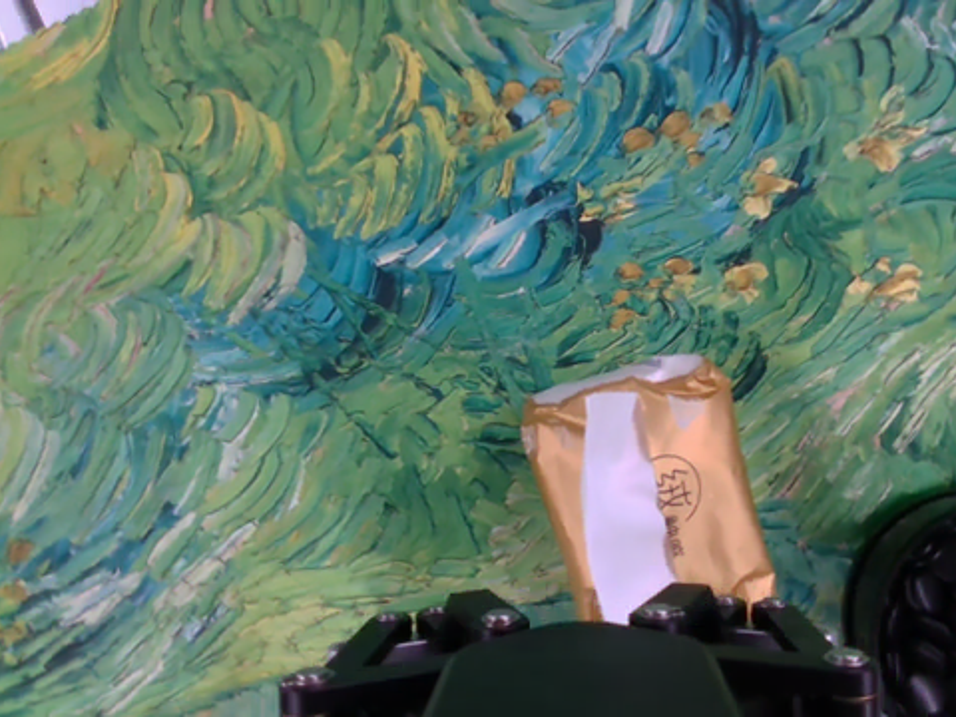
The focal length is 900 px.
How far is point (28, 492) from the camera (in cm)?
44.1
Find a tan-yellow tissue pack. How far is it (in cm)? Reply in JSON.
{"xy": [632, 447], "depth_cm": 36.9}
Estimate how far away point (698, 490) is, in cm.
39.5
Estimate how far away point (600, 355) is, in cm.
45.1
